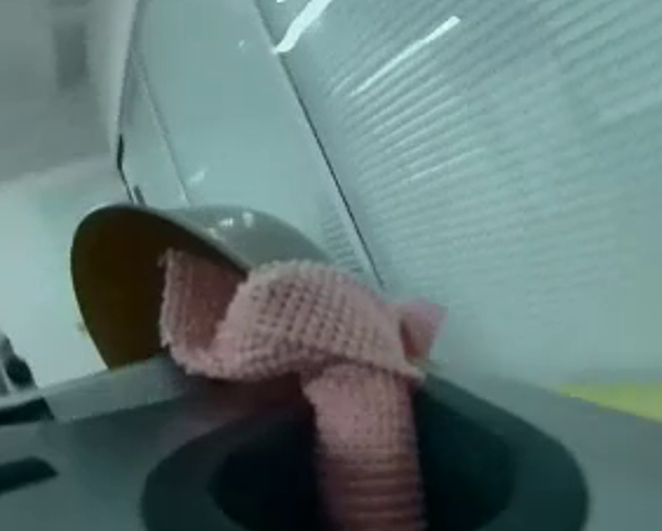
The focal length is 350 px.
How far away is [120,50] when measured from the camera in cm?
155.2

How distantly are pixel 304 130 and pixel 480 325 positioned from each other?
0.543 metres

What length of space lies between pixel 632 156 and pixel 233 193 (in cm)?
111.3

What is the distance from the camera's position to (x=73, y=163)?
2852mm

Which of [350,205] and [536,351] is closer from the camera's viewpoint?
[536,351]

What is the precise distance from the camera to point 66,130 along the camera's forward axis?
2.818 m

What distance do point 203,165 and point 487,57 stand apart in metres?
1.154

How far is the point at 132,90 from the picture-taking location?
173.8 cm

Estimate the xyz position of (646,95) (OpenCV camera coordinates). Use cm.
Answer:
(35.1, -17.2, 27.0)

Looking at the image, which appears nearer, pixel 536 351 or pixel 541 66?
pixel 541 66

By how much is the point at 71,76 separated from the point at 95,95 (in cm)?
42.1

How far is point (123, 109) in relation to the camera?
208.1 cm

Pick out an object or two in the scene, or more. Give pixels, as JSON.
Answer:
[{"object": "pink cloth", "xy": [350, 412]}]

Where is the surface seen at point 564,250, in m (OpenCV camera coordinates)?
(0.329, -0.009, 0.442)

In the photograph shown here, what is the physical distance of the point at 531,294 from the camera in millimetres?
518

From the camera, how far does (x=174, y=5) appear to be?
0.978m

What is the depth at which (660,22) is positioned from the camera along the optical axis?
21.8cm

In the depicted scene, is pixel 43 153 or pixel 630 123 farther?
pixel 43 153
